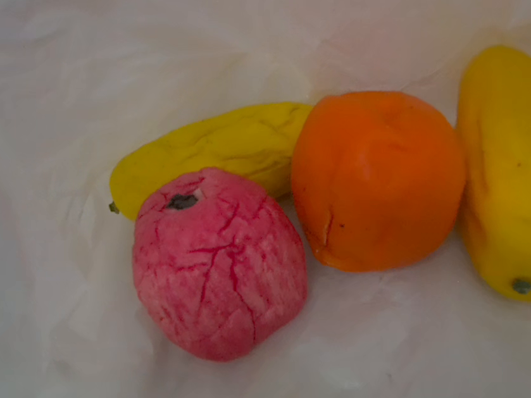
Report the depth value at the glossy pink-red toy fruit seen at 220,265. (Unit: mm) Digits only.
149
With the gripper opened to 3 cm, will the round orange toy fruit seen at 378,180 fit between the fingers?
No.
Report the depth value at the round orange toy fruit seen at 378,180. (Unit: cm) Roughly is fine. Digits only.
16
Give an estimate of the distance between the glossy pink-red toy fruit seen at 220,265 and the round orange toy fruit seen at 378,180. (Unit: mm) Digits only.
65
